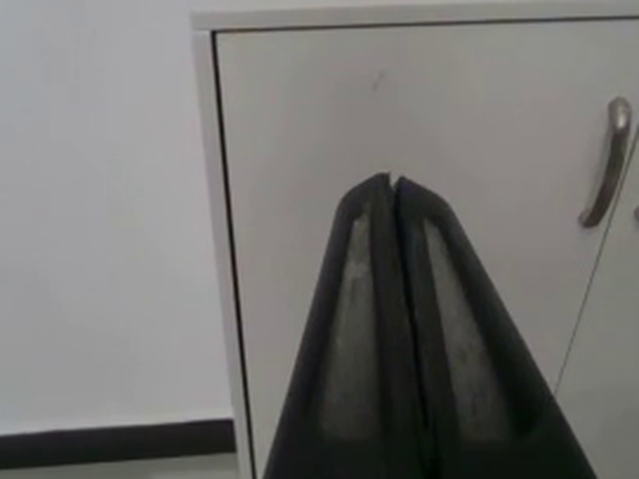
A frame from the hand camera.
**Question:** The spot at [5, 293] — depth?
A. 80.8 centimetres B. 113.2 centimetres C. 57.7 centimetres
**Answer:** A. 80.8 centimetres

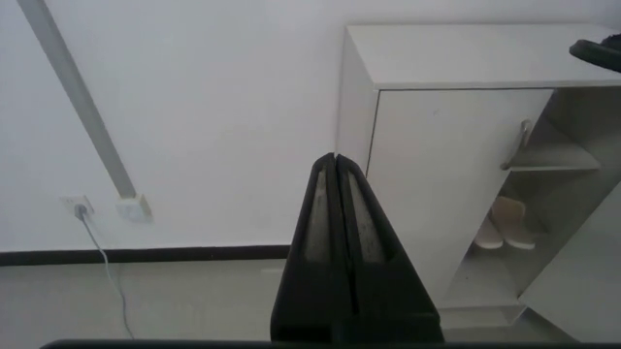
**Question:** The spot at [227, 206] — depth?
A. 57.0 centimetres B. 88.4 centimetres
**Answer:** B. 88.4 centimetres

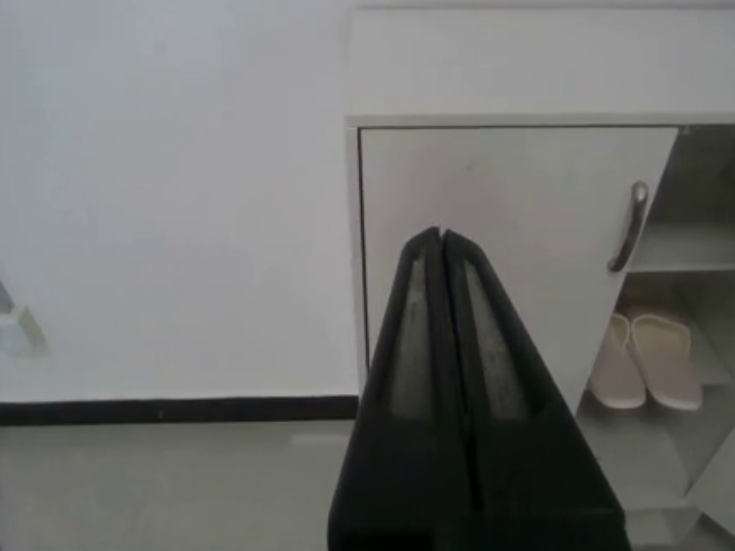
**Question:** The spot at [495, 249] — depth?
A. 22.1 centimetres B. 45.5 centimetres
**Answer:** B. 45.5 centimetres

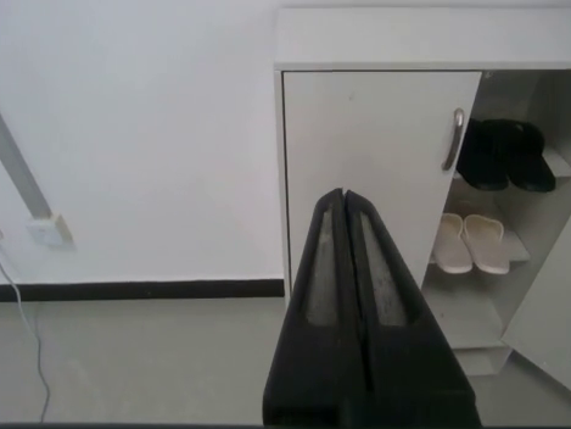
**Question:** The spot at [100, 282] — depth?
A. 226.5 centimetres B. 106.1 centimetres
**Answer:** B. 106.1 centimetres

